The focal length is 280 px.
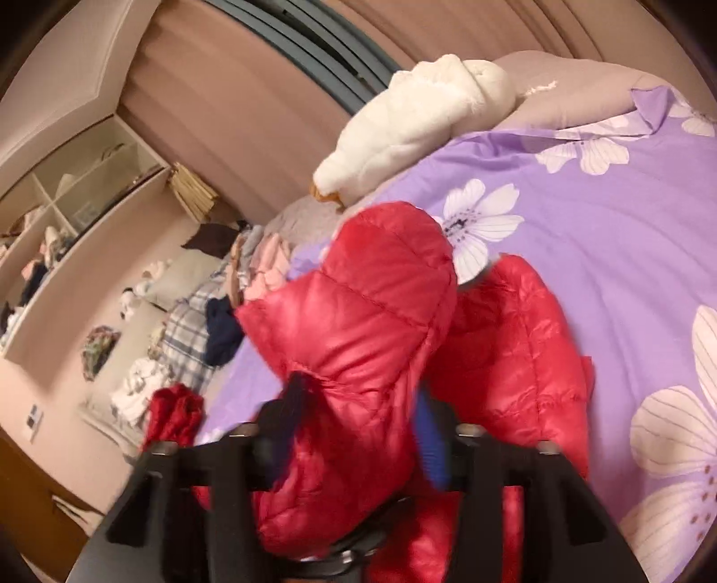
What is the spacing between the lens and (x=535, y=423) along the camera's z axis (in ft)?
0.417

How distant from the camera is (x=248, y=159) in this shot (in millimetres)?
1328

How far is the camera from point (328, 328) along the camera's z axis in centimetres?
11.8

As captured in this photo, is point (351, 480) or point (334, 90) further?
point (334, 90)

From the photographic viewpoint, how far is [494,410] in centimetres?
15.1

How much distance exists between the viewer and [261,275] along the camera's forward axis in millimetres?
804

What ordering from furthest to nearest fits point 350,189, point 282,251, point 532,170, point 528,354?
point 282,251, point 350,189, point 532,170, point 528,354

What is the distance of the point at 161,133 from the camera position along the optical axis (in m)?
1.199

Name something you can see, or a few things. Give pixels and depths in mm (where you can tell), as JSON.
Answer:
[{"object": "jacket", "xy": [368, 341], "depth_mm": 116}, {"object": "purple flowered bed cover", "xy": [605, 251]}]

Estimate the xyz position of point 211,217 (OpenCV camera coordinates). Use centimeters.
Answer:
(-96.6, -59.2, 157.4)

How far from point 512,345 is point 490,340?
0.061ft

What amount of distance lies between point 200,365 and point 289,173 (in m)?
1.093

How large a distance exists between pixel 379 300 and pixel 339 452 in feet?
0.229

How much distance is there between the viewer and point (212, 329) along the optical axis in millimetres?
893

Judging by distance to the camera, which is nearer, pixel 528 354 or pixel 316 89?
pixel 528 354

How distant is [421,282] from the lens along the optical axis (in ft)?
0.432

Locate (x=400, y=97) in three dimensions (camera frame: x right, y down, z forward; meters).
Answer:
(0.090, -0.435, 0.445)

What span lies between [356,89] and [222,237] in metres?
1.078
